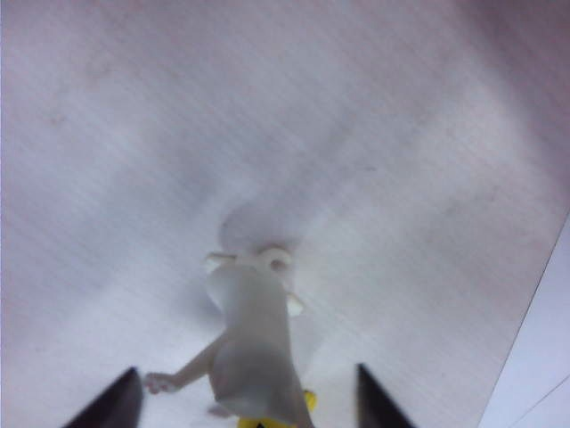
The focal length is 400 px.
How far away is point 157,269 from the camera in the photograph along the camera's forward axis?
0.443 feet

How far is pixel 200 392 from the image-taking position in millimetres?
157

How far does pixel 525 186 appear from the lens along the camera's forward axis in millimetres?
125

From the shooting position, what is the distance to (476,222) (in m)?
0.13

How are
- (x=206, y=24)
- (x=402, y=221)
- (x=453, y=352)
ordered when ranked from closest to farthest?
(x=206, y=24)
(x=402, y=221)
(x=453, y=352)

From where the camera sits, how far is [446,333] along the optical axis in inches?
5.80

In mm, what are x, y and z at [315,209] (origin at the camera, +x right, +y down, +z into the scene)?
(8, -1, 127)

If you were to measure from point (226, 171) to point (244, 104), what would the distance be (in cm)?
2.1

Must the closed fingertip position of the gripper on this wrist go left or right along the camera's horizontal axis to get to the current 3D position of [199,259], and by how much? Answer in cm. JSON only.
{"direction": "left", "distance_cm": 2.1}

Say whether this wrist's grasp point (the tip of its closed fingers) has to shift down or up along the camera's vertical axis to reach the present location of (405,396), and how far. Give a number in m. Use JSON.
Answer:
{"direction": "down", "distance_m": 0.035}

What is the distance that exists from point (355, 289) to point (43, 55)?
0.380 feet

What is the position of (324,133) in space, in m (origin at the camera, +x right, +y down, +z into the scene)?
(0.010, -0.023, 0.118)

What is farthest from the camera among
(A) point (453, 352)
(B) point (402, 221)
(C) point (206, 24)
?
(A) point (453, 352)

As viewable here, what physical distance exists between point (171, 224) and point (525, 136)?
0.11 metres

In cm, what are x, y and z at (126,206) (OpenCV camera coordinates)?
(-5.0, -0.2, 12.6)

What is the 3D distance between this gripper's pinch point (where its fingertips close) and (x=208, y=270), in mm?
47

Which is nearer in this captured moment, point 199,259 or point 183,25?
point 183,25

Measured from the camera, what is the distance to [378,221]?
129mm

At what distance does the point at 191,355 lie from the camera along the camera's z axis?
15.0 cm

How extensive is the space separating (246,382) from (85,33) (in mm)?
96

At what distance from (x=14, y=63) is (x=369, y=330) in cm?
13.7

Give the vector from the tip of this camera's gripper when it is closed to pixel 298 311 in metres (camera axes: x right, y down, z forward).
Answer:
(0.012, -0.003, 0.046)

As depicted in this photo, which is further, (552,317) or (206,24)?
(552,317)

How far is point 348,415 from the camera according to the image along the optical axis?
0.534ft

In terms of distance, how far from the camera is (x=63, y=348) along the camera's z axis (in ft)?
0.48

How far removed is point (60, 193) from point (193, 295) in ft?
0.17

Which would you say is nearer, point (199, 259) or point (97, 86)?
point (97, 86)
